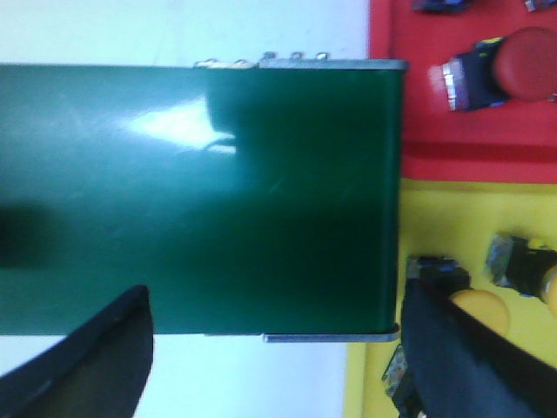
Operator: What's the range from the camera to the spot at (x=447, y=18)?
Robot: 28.7 cm
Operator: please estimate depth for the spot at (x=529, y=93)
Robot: 22.4 cm
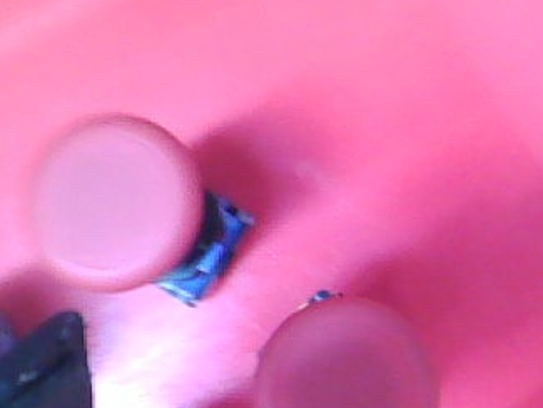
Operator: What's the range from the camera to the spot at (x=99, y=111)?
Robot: 26.0 cm
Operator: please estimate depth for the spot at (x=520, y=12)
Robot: 25.3 cm
